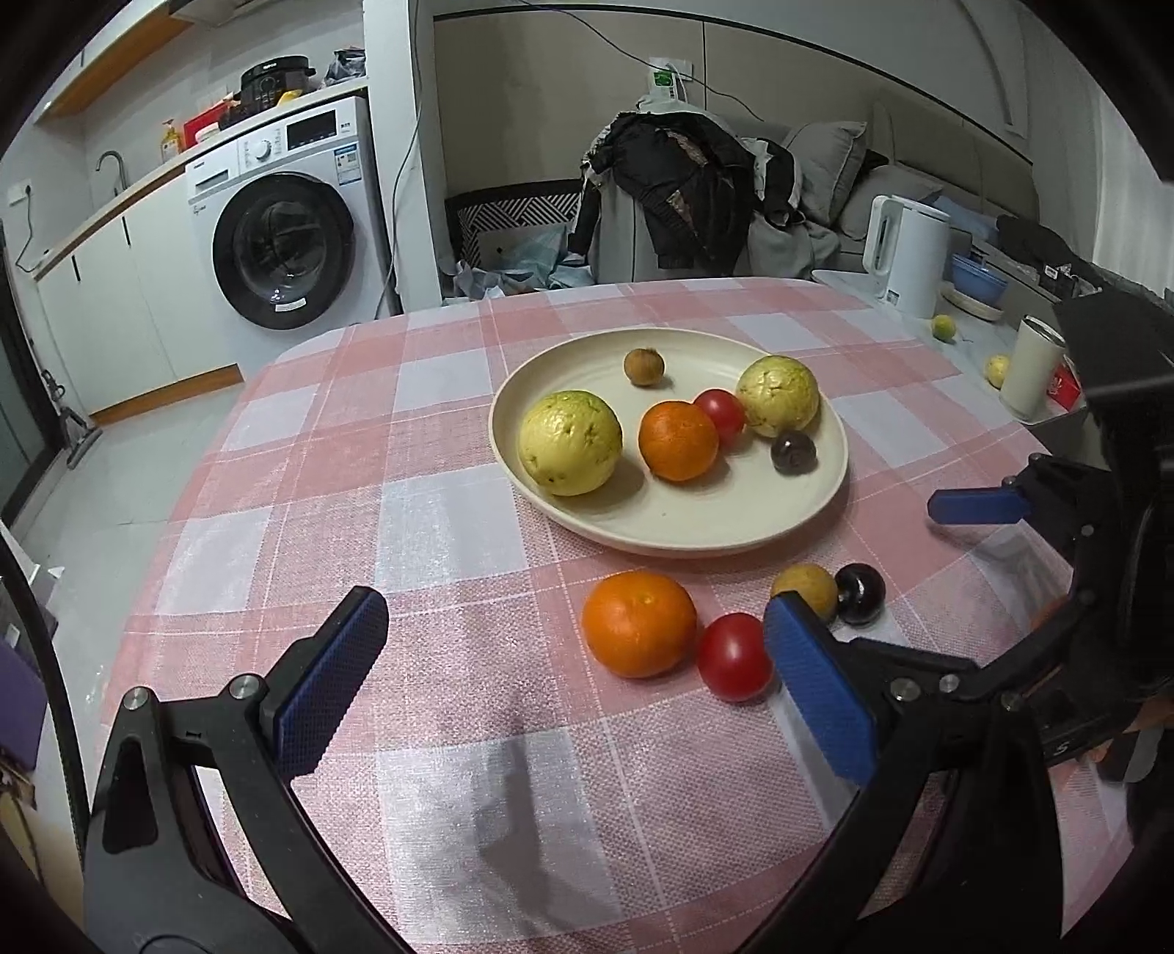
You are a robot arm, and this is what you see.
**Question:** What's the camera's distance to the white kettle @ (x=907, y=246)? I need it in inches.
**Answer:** 26.0in

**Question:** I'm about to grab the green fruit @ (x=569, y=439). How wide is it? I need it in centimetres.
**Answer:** 4.6cm

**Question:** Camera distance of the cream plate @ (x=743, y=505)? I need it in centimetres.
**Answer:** 21.3cm

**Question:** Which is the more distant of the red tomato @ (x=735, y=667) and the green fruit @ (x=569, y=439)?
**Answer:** The green fruit

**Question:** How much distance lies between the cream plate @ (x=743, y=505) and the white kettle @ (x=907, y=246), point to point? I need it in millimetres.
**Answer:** 874mm

